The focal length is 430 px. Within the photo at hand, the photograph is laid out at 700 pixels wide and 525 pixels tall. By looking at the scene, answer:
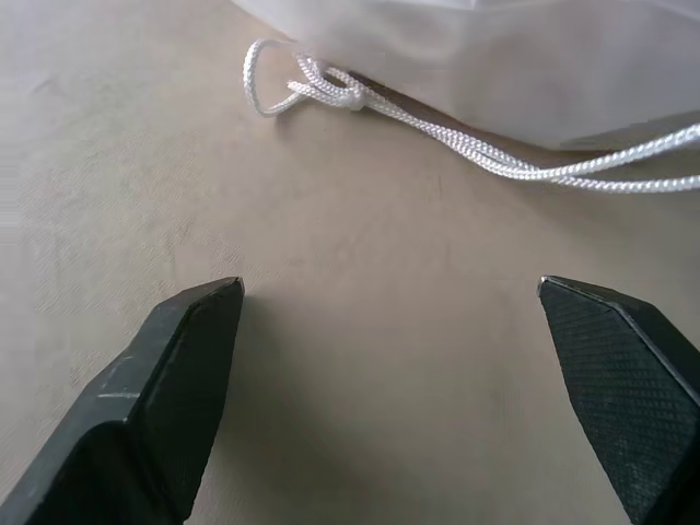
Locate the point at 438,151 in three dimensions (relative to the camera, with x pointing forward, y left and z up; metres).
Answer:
(0.134, -0.028, 0.035)

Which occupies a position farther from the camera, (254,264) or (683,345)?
(254,264)

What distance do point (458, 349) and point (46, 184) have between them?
0.356 ft

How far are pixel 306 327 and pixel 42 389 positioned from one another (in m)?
0.054

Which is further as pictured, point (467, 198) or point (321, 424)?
point (467, 198)

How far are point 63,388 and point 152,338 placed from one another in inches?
1.35

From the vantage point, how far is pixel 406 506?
0.082 m

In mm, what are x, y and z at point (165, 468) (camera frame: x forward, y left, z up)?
(61, 26, -29)

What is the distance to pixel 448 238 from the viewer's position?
0.120 meters

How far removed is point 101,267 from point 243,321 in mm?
34

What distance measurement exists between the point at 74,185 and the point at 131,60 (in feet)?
0.162

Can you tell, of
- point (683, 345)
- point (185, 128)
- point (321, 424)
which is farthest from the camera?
point (185, 128)

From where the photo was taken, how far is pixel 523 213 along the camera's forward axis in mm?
129

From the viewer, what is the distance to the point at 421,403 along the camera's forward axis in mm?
94

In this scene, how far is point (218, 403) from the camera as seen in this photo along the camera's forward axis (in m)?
0.077

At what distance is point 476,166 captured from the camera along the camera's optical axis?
0.439 ft

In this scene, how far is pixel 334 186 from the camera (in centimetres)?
12.1

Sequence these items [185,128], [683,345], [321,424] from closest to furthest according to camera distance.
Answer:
[683,345]
[321,424]
[185,128]

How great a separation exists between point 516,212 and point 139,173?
10.6 cm

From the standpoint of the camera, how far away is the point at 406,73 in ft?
0.435

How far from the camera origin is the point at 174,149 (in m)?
0.117

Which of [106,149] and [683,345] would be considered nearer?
[683,345]

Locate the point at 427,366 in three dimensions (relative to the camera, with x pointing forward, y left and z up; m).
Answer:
(0.099, -0.018, -0.024)
